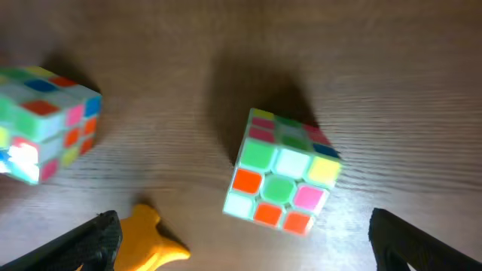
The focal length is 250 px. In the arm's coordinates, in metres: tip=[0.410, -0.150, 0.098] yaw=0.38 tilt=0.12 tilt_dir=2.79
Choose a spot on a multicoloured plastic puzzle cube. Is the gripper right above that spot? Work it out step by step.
Multicoloured plastic puzzle cube: at (288, 165)
Spot straight below the gripper: (246, 168)
Error right in the image ≈ 0.023 m
Error up in the image ≈ 0.004 m
Image right, in the arm's axes = (cos(yaw), sin(yaw)) = (cos(0.38), sin(0.38)) = (0.929, 0.371)
Image up, in the arm's axes = (-sin(yaw), cos(yaw)) = (-0.371, 0.929)
Move = error right × image right + error up × image up = 0.023 × (0.929, 0.371) + 0.004 × (-0.371, 0.929) = (0.020, 0.012) m
Target = tip + move = (0.410, -0.150) + (0.020, 0.012) = (0.430, -0.138) m
Length of the move = √(0.020² + 0.012²) = 0.023 m
Lined up (within 0.02 m)? 0.023 ≥ 0.02, so no
